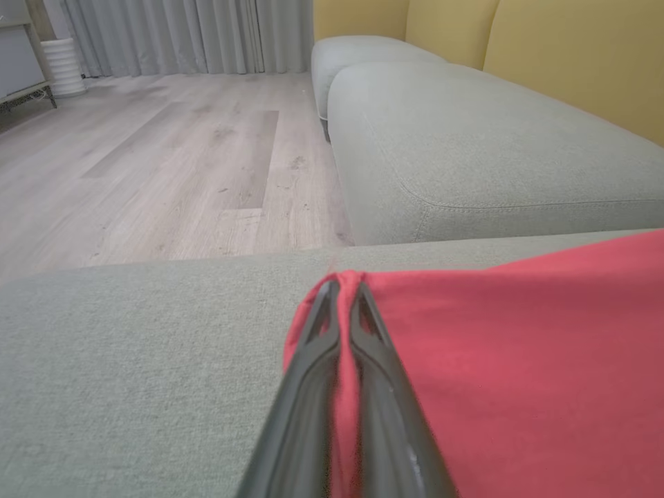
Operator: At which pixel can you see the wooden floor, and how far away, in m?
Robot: x=108, y=173, 1.3m
